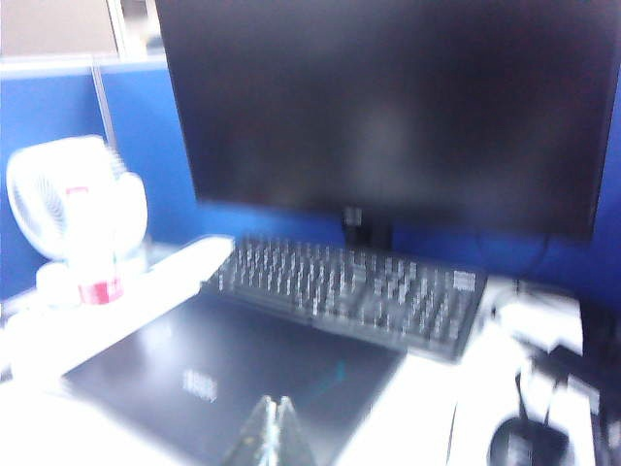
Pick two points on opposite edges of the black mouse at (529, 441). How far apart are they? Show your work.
Actual size ≈ 6.8 cm
Endpoints: (491, 441), (569, 441)
Size in the image = 569 - 491 = 78 px
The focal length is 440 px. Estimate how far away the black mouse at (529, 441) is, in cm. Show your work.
Depth = focal length · actual size / size in the image = 440 · 6.8 / 78 = 38.4 cm
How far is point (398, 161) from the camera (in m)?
0.598
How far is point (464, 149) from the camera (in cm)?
55.3
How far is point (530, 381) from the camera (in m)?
0.502
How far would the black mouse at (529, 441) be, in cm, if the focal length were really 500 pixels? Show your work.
Depth = focal length · actual size / size in the image = 500 · 6.8 / 78 = 43.6 cm
